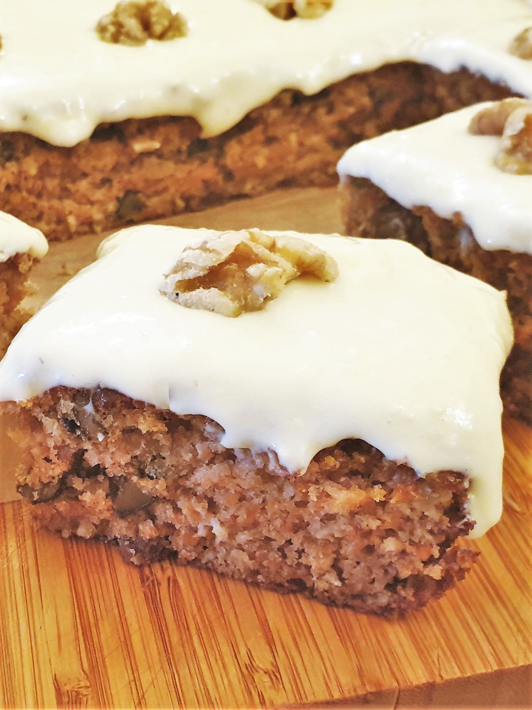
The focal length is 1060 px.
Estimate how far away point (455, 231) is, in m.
0.211
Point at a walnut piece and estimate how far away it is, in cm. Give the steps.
Position in the image: (243, 270)
Edges: (161, 286), (330, 256)
Span in the image = sqrt((330 - 161)^2 + (286 - 256)^2) = 172 px
Real span: about 2.8 cm
Depth = focal length * real span / span in the image = 1060 * 2.8 / 172 = 17.3 cm
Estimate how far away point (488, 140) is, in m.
0.222
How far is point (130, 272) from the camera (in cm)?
18.1
